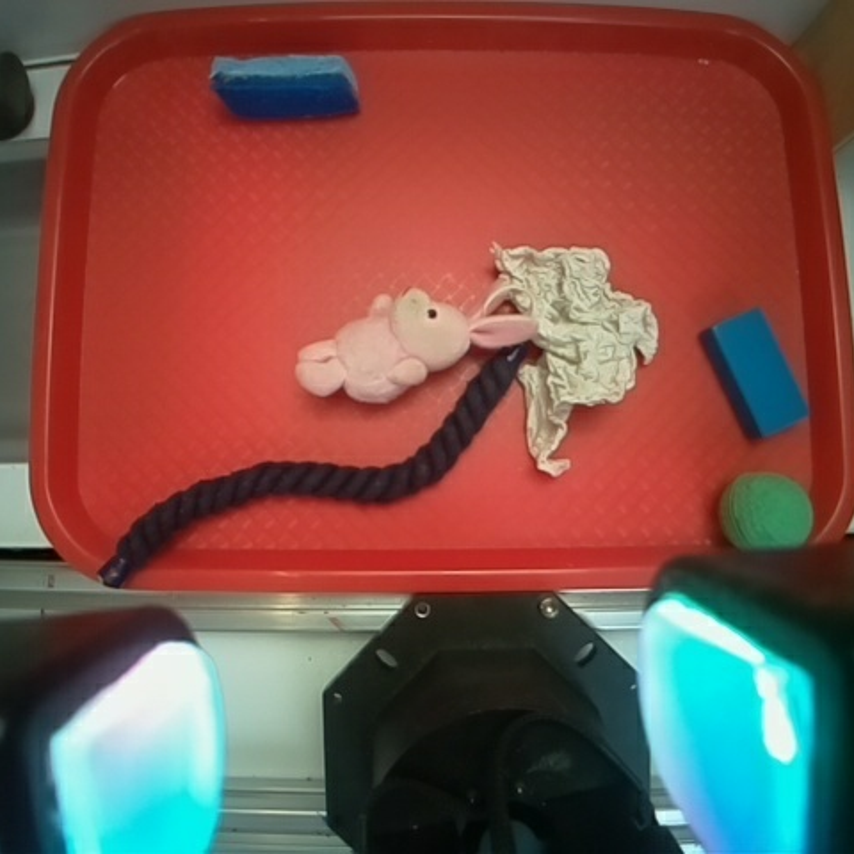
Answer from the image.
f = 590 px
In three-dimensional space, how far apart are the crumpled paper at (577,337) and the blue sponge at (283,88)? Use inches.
~7.4 inches
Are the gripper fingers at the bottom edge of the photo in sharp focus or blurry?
Blurry
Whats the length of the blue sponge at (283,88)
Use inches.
~2.7 inches
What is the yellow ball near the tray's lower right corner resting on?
The ball is green, not yellow, and it is resting on the tray.
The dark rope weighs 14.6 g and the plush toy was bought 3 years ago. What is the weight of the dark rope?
The dark rope weighs 14.6 g.
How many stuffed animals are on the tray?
There is one stuffed animal on the tray.
